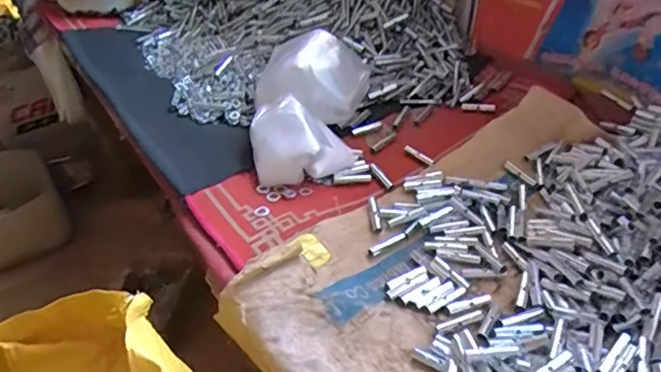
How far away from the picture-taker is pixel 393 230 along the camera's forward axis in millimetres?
556

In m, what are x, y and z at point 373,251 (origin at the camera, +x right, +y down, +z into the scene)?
(0.043, 0.065, 0.537)

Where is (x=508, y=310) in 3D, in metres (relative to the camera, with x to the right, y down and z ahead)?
(0.160, 0.112, 0.484)

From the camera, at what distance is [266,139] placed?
60.7 centimetres

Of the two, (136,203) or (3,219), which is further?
(136,203)

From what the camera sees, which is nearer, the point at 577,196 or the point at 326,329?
the point at 326,329

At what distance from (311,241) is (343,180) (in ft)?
0.353

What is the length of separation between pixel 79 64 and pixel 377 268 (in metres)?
0.582

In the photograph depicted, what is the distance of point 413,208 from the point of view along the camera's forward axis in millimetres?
573

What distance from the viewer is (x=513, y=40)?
76.1 centimetres

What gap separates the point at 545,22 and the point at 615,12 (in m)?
0.099

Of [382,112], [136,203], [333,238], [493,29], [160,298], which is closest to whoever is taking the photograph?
[333,238]

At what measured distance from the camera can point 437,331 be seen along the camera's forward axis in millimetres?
469

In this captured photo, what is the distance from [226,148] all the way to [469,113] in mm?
319

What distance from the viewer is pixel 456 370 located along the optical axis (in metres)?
0.435

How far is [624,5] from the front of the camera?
61.9 cm

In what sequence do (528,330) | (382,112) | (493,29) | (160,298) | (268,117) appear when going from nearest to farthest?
(528,330), (268,117), (382,112), (493,29), (160,298)

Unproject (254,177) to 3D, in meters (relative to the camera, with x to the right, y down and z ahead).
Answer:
(-0.084, -0.009, 0.601)

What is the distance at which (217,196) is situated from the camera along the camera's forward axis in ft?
1.913

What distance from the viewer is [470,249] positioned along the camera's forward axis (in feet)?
1.752

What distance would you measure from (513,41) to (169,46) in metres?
0.519

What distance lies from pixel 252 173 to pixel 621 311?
0.383 m

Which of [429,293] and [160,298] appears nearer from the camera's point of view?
[429,293]
